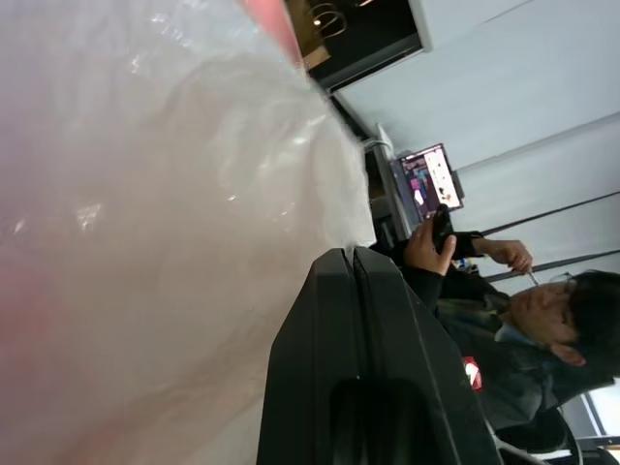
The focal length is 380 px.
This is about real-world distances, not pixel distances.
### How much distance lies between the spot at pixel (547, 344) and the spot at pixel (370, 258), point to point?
Roughly 99.9 cm.

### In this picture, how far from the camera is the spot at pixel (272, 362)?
Roughly 6.4 cm.

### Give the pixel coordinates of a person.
(523, 319)

